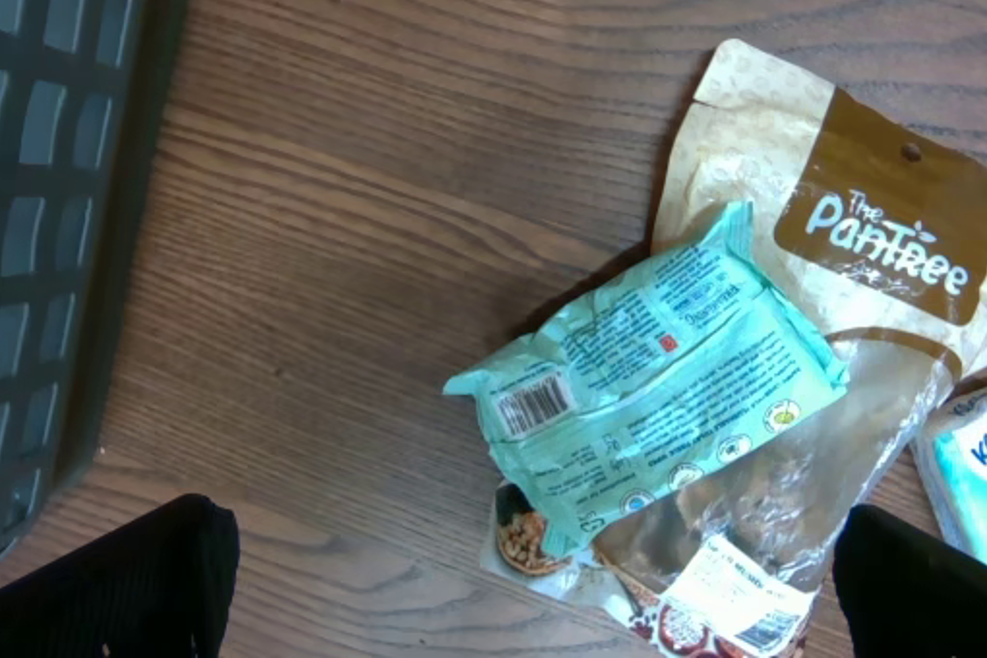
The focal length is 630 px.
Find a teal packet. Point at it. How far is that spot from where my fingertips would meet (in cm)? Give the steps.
Where the fingertips would meet: at (522, 534), depth ≈ 9.5 cm
Teal packet: at (678, 364), depth ≈ 21.4 cm
Ahead = object depth - fingertip depth = 21.4 - 9.5 = 11.9 cm
Right of the fingertips ≈ 5.2 cm
Down from the fingertips ≈ -1.6 cm
Total distance = √(ahead² + right² + down²) = √(11.9² + 5.2² + (-1.6)²) = 13.1 cm
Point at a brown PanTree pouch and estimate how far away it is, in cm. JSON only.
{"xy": [920, 260], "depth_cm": 20.5}
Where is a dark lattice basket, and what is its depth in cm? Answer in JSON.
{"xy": [33, 31], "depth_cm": 18.0}
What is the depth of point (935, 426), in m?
0.227
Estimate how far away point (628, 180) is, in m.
0.250
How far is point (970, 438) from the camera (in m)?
0.222
